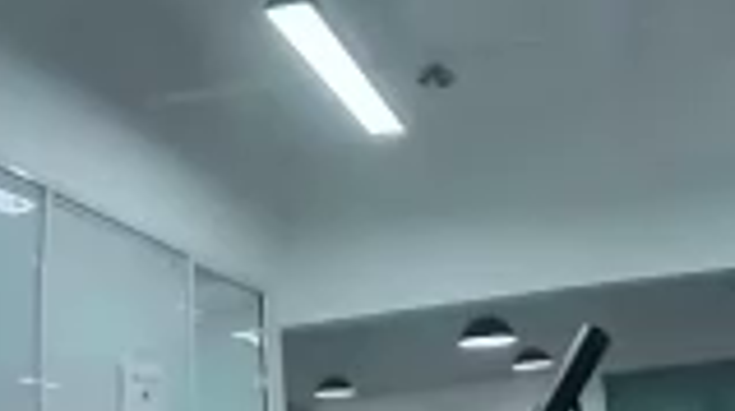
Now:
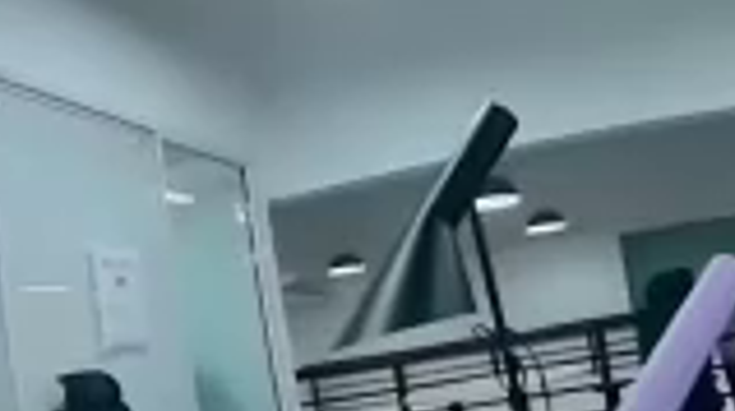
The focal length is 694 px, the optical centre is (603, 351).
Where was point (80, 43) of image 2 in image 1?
[131, 167]
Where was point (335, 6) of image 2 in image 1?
[368, 158]
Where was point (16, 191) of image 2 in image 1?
[63, 302]
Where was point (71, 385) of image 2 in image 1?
out of view
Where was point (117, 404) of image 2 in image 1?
out of view
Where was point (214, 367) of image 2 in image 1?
out of view
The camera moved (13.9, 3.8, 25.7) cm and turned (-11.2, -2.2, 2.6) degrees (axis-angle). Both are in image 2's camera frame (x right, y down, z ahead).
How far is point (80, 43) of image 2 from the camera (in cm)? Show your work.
Same point in image 1: (131, 167)
Lens distortion: too large to triangulate
Depth ≈ 266.7 cm
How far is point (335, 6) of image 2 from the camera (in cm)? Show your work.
Same point in image 1: (368, 158)
Lens distortion: too large to triangulate
Depth ≈ 421.1 cm
